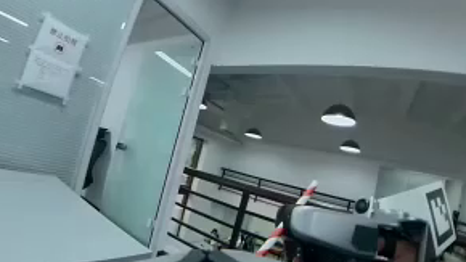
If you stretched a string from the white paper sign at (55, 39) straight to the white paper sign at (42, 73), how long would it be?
23cm

